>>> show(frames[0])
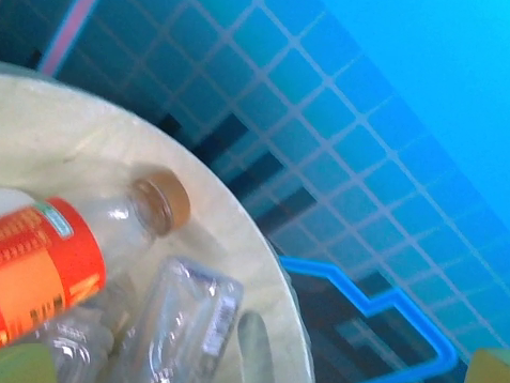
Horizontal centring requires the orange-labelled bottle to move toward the right.
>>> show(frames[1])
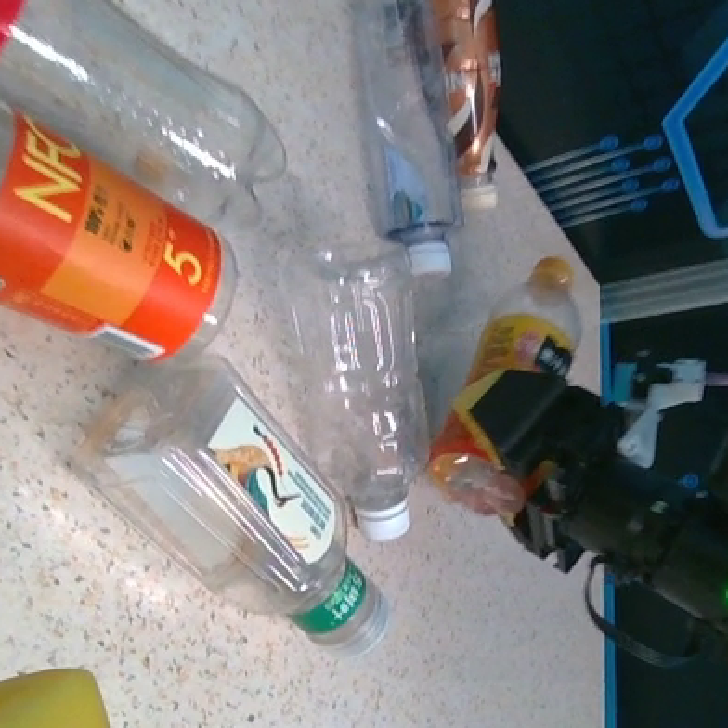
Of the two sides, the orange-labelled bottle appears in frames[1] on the right.
